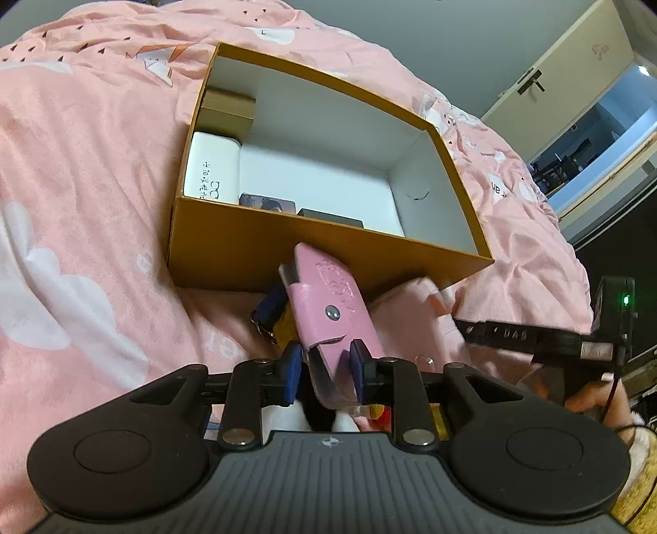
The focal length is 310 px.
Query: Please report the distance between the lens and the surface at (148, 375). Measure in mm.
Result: about 155 mm
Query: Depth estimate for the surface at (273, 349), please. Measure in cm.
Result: about 24 cm
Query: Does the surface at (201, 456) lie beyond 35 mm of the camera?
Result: yes
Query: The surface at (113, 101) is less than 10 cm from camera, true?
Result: no
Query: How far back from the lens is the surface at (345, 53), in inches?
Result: about 20 in
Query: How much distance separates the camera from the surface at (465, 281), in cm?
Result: about 35 cm
